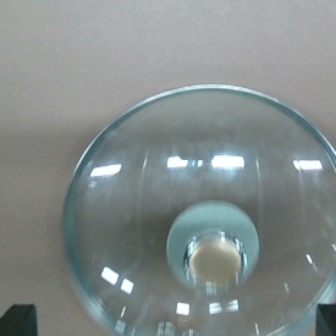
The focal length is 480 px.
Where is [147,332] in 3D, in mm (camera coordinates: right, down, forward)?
(-17, 141, 419)

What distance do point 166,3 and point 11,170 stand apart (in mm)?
181

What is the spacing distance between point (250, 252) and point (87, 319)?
15.7 centimetres

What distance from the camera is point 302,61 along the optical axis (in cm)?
36.3

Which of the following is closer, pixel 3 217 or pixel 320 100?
pixel 320 100

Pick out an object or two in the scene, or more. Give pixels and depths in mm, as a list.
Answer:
- lid (210,224): 358 mm

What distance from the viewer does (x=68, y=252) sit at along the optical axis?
40.1 cm

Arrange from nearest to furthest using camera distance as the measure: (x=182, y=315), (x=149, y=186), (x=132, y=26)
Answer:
(x=132, y=26), (x=149, y=186), (x=182, y=315)

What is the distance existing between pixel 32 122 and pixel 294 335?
0.286 m

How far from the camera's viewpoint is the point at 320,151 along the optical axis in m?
0.378

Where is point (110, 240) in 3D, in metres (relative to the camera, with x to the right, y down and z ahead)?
(-0.046, 0.059, 0.401)

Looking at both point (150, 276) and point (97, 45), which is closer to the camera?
point (97, 45)

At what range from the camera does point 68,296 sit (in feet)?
1.363

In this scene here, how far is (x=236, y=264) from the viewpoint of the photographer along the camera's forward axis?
1.119 feet

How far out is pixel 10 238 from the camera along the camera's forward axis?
404mm

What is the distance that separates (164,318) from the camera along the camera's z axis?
417 millimetres

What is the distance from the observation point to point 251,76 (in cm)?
36.7

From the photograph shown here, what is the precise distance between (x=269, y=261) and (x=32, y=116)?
227 millimetres
